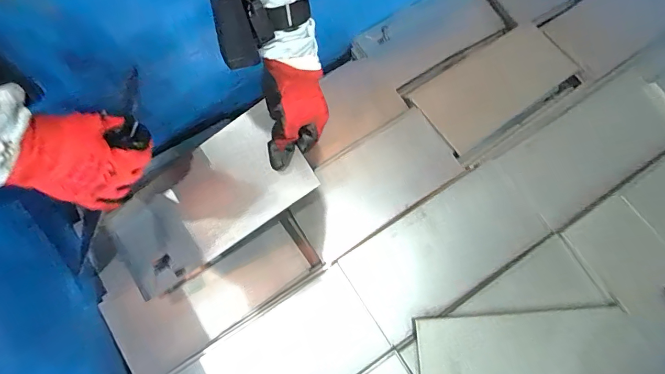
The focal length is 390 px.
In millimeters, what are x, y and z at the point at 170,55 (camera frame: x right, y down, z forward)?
(-197, -160, 475)

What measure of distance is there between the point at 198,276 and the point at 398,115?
39.3 cm

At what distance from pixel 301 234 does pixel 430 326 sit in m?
0.212

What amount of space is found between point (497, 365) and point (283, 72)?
413mm

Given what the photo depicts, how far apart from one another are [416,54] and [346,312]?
486 mm

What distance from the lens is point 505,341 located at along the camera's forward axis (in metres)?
0.476

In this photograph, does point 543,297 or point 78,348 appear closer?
point 78,348

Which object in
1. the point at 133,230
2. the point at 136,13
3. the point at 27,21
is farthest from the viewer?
the point at 133,230

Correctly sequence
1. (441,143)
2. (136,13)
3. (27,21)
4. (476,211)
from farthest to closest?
(441,143) → (476,211) → (136,13) → (27,21)

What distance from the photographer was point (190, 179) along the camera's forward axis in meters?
0.462

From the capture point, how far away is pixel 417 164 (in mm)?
611

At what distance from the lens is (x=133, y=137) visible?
1.276ft

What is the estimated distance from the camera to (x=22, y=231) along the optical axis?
46.1cm

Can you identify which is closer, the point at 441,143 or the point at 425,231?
the point at 425,231

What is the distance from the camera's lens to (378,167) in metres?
0.610

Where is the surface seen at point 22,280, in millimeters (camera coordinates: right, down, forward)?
(-331, 100, 417)

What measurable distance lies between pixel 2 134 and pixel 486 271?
1.683 ft

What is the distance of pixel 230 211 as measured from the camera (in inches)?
17.99

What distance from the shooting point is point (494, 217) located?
52.6cm

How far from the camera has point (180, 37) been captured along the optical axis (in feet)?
1.539

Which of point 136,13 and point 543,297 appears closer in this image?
point 136,13

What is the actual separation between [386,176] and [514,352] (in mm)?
288

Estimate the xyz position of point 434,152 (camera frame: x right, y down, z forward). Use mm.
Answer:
(160, -54, 612)
